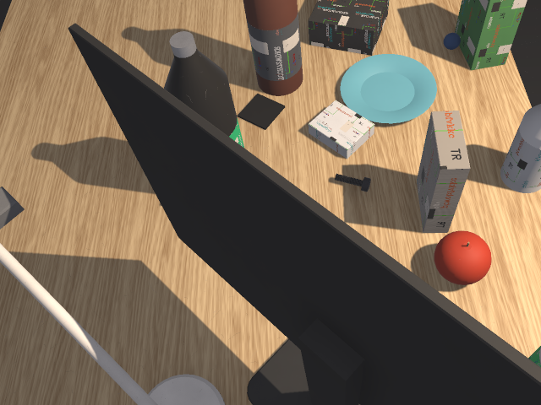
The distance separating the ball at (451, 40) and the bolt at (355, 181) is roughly 36 cm.
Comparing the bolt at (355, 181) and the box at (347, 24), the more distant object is the box.
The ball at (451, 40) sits 101 cm from the camera.
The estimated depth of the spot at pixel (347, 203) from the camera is 88 cm.
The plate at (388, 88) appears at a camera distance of 99 cm.
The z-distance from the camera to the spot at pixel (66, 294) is 84 cm.
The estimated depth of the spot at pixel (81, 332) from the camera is 50 cm.
